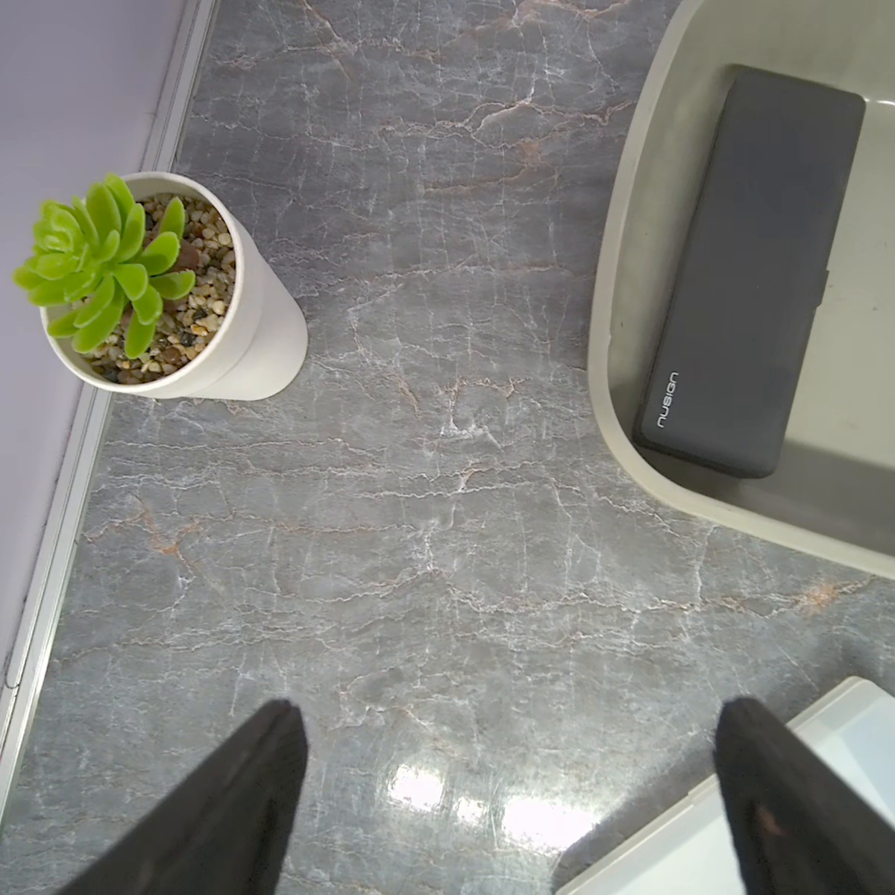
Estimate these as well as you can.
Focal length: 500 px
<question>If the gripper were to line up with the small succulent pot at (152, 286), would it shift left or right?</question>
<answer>Left</answer>
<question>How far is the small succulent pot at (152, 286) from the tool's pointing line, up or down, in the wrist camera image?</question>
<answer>Up by 49mm</answer>
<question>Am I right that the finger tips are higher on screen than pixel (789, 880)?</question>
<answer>Yes</answer>
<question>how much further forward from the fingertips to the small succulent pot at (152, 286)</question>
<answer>146mm</answer>
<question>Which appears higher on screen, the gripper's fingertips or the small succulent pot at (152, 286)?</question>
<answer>The small succulent pot at (152, 286)</answer>
